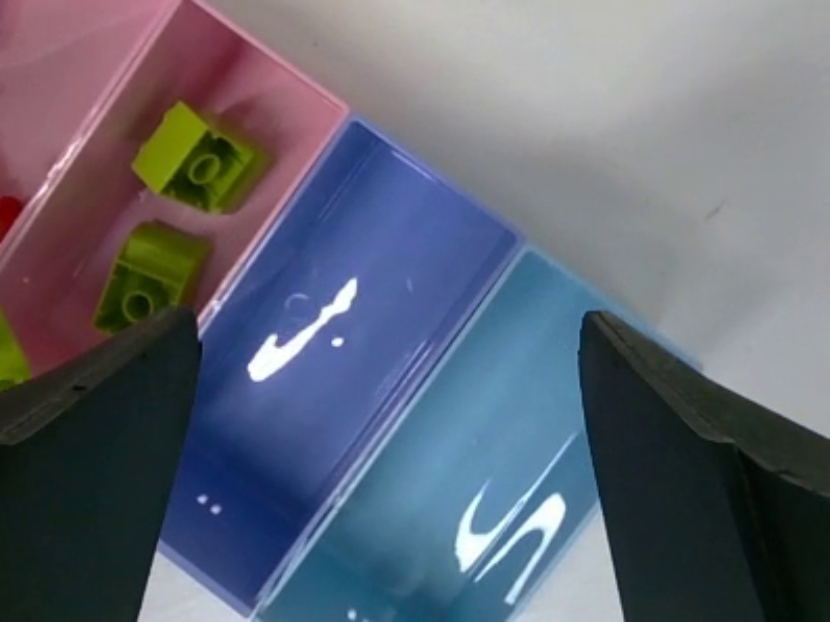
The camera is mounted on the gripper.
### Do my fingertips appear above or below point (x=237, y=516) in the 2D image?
In the 2D image, the fingertips are above point (x=237, y=516).

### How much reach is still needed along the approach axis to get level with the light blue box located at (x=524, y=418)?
8.0 centimeters in the pointing direction.

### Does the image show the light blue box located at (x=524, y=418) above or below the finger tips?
In the image, the light blue box located at (x=524, y=418) is below the finger tips.

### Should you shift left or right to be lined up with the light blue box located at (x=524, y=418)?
The answer is right.

